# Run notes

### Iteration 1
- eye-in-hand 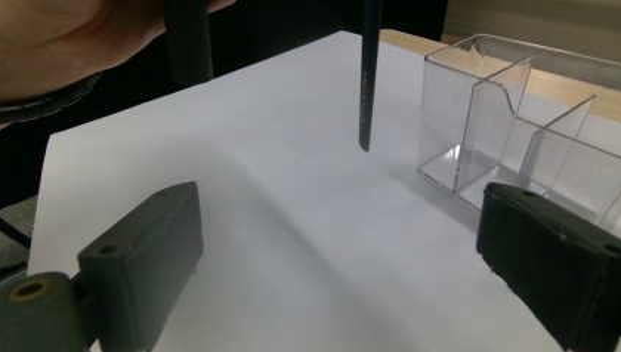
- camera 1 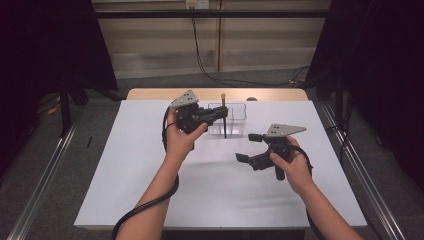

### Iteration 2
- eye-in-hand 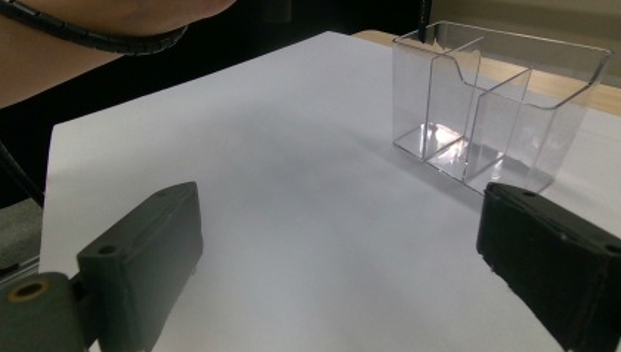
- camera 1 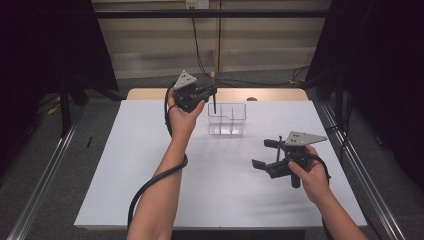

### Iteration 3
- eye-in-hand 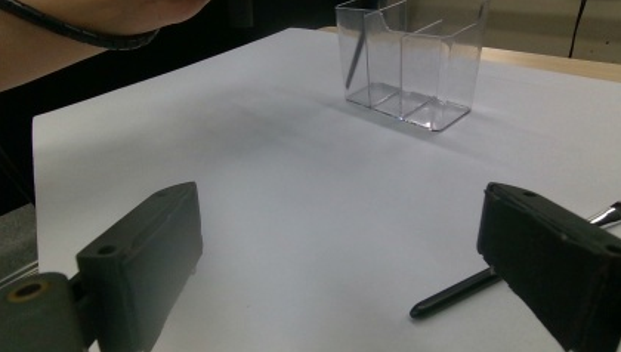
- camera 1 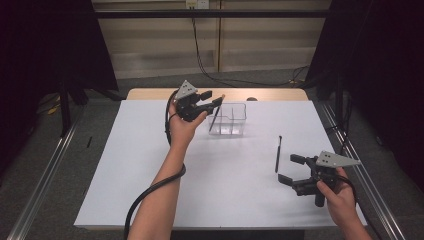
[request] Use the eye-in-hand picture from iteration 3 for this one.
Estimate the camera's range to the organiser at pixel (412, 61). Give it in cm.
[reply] I'd say 27.2 cm.
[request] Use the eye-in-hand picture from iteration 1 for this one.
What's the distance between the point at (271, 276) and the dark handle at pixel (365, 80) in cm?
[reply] Approximately 15.2 cm.
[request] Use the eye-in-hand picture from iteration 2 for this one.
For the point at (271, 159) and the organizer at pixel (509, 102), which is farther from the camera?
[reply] the point at (271, 159)
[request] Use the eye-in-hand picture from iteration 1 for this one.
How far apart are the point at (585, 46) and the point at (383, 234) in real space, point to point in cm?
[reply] Around 142.8 cm.
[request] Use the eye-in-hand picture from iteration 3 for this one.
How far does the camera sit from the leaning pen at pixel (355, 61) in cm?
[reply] Looks like 32.6 cm.
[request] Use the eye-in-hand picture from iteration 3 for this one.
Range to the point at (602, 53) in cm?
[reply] 114.3 cm from the camera.
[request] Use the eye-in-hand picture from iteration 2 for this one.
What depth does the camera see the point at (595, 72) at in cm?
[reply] Roughly 18.8 cm.
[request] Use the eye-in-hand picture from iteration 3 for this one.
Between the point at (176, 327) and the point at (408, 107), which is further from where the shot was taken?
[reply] the point at (408, 107)
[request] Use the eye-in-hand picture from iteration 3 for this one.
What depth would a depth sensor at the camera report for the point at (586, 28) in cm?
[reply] Roughly 114.0 cm.
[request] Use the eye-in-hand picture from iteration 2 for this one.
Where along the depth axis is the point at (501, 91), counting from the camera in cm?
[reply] 22.0 cm or so.
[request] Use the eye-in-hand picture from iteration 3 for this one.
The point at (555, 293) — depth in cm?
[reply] Its depth is about 6.8 cm.
